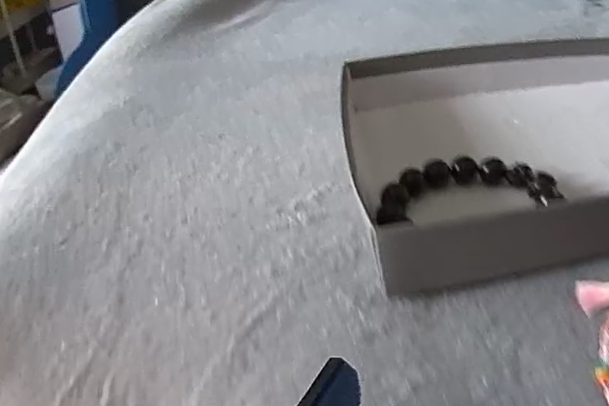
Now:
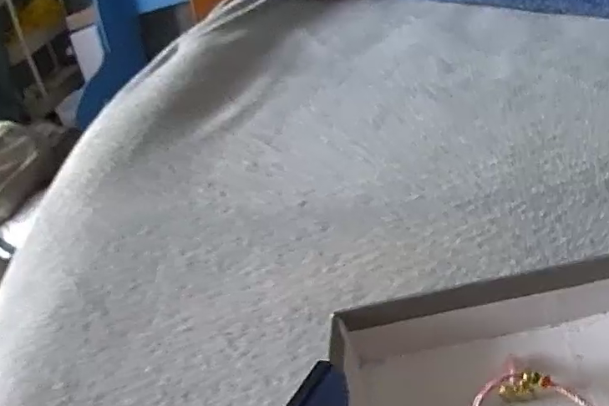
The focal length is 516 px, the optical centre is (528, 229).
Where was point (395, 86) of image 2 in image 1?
[372, 4]
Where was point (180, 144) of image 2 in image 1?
[203, 33]
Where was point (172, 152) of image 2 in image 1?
[197, 37]
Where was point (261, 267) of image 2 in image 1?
[279, 81]
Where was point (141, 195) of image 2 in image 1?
[174, 58]
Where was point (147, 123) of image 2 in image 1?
[174, 21]
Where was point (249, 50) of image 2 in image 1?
out of view
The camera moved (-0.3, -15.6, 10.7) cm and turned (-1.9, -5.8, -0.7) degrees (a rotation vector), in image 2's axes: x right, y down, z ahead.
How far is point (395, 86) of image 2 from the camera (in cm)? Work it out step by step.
Same point in image 1: (372, 4)
Lens distortion: too large to triangulate
Depth by eye ≈ 45.6 cm
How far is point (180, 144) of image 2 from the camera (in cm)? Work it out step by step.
Same point in image 1: (203, 33)
Lens distortion: too large to triangulate
Depth by eye ≈ 36.3 cm
